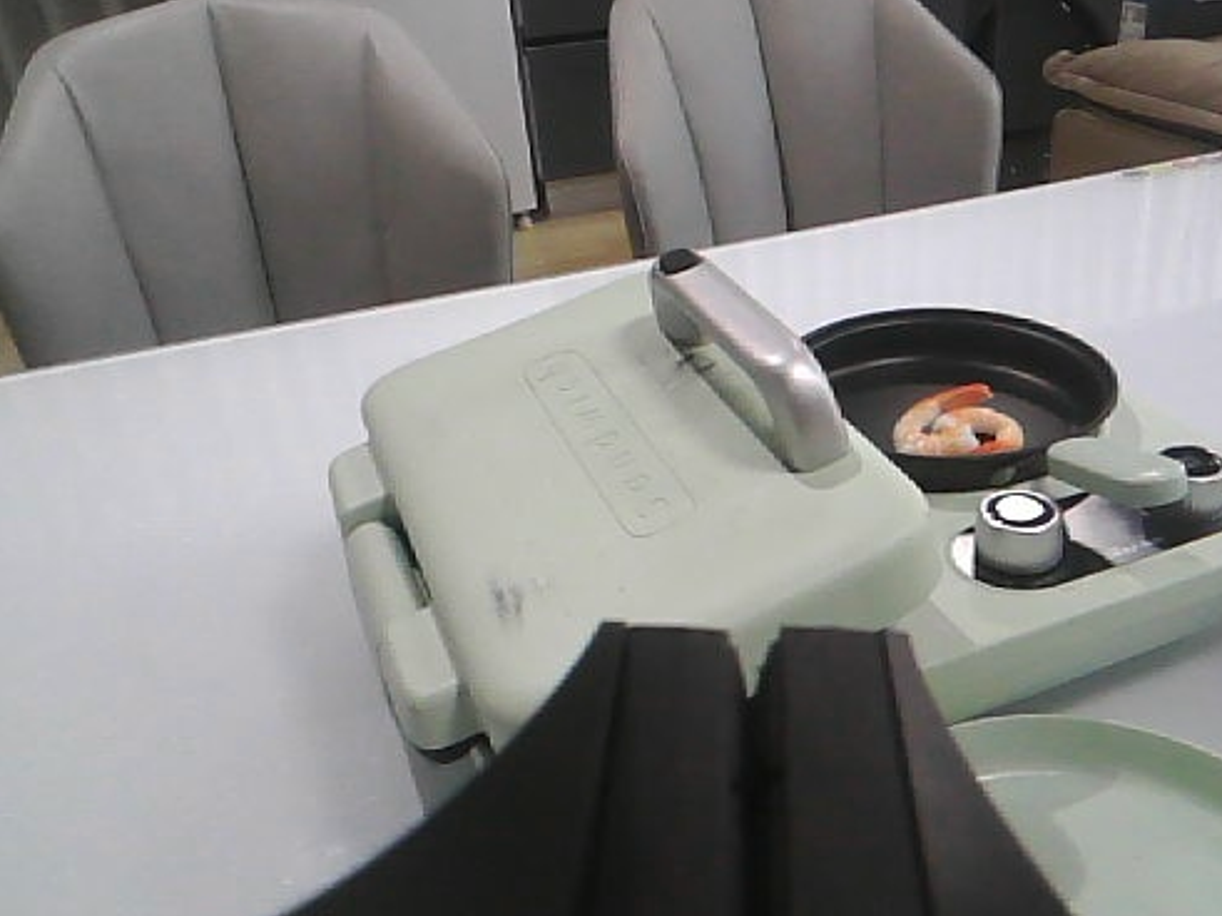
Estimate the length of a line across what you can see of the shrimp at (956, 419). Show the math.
True span: about 5.3 cm
Edge pixels: (899, 419), (1011, 419)
Span in pixels = 1011 - 899 = 112 px
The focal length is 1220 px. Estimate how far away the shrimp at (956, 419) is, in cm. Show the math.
Depth = focal length * true span / span in pixels = 1220 * 5.3 / 112 = 57.7 cm
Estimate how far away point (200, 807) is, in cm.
46.8
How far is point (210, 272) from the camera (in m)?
1.261
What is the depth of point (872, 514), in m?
0.408
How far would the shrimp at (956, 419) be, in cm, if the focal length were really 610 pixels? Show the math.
Depth = focal length * true span / span in pixels = 610 * 5.3 / 112 = 28.9 cm
